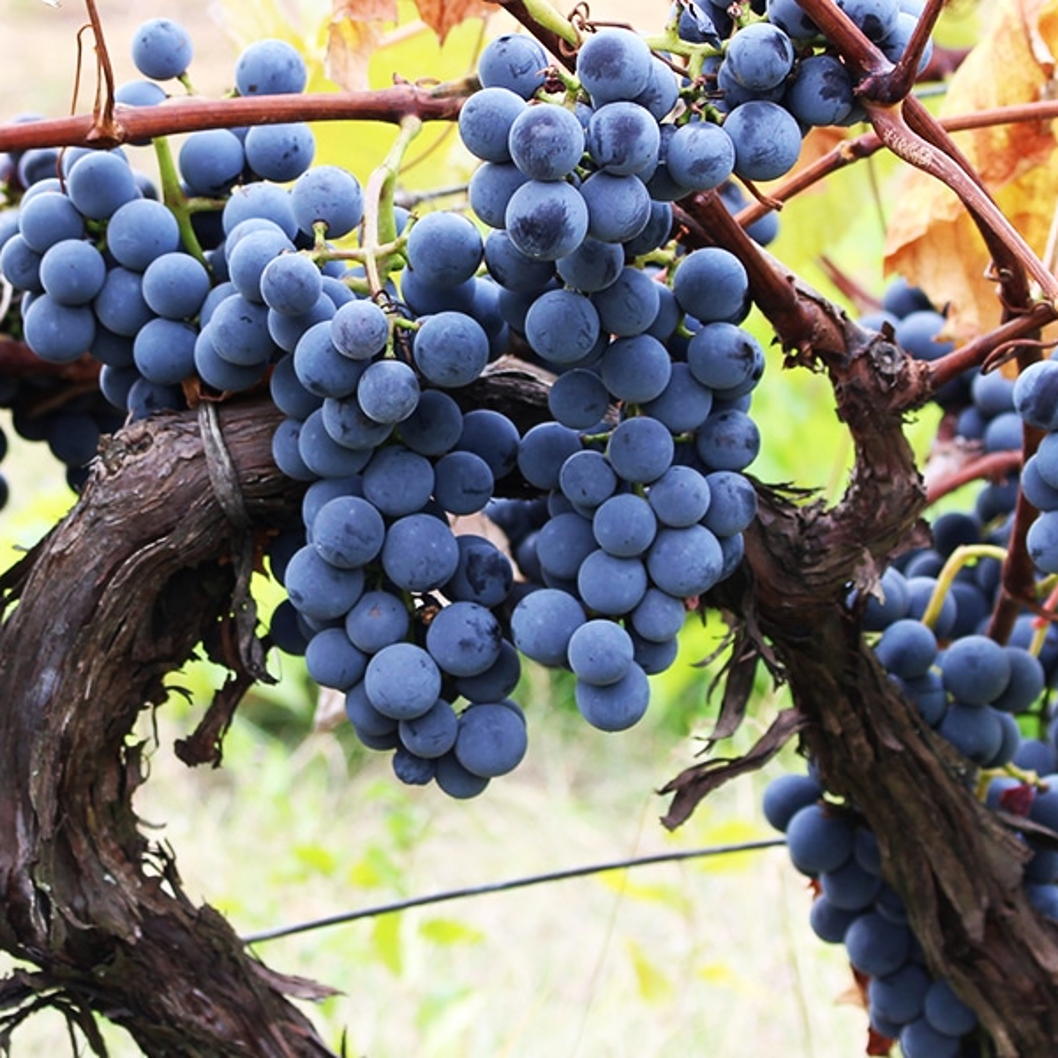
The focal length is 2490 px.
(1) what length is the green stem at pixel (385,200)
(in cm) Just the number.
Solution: 4.2
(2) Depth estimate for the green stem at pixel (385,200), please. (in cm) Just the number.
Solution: 60.9
